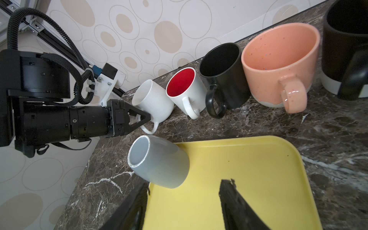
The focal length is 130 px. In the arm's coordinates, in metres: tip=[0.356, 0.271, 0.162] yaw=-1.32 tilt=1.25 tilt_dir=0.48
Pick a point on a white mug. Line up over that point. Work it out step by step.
White mug: at (153, 99)
Where the gripper would land: (238, 208)
Offset right in the image ~ -0.127 m
Offset up in the image ~ 0.210 m
Image right, in the arm's axes = (cos(yaw), sin(yaw)) = (cos(-1.32), sin(-1.32)) = (0.248, -0.969)
Image up, in the arm's axes = (-sin(yaw), cos(yaw)) = (0.969, 0.248)
Move = offset right * image right + offset up * image up = -0.127 * (0.248, -0.969) + 0.210 * (0.969, 0.248) = (0.172, 0.175) m
Target = tip + move = (0.356, 0.271) + (0.172, 0.175) = (0.528, 0.446) m
Length of the move = sqrt(0.172**2 + 0.175**2) = 0.245 m
Already lined up (within 0.02 m)? 0.245 >= 0.02, so no
